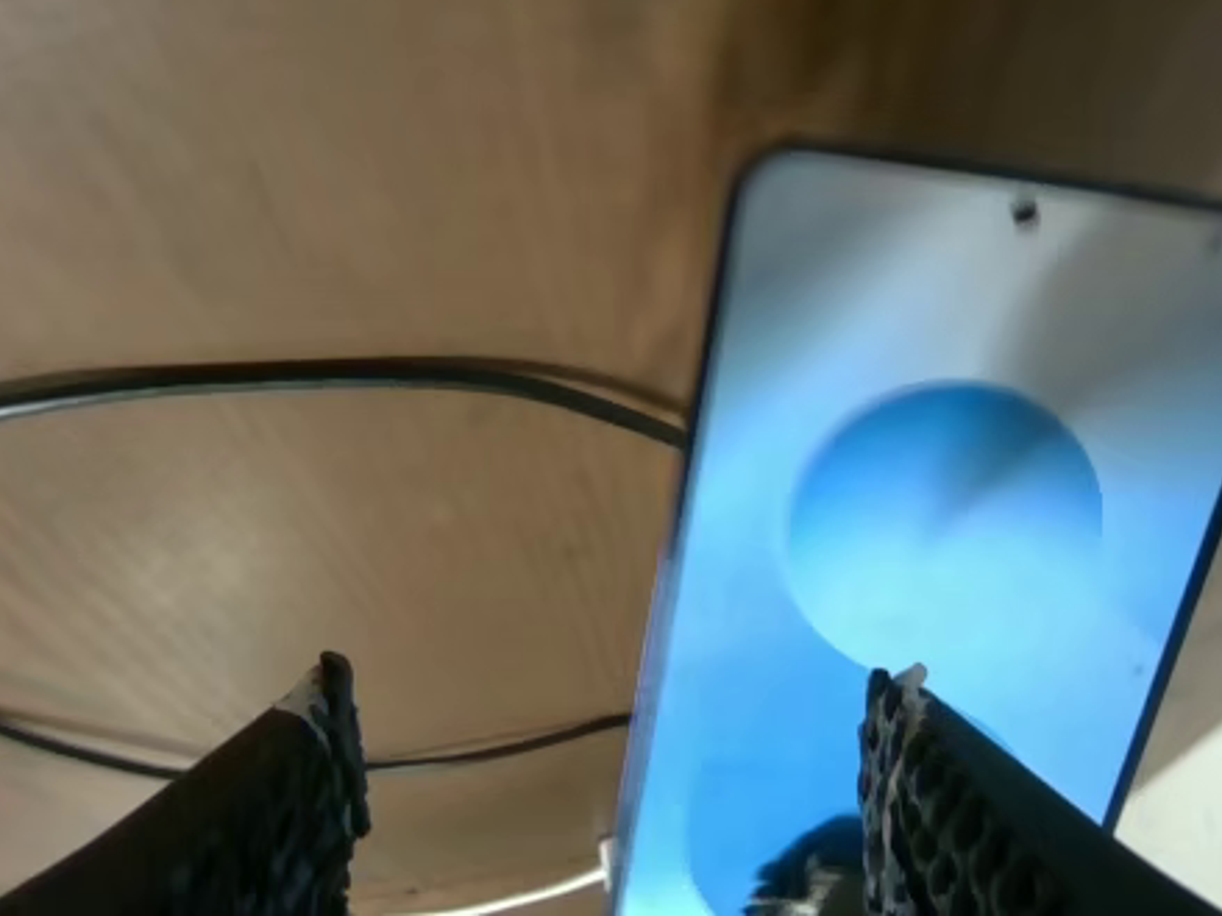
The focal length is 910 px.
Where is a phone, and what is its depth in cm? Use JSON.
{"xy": [997, 335], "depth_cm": 11.4}
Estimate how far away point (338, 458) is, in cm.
20.6
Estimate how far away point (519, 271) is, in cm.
17.2
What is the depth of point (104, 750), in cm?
30.6
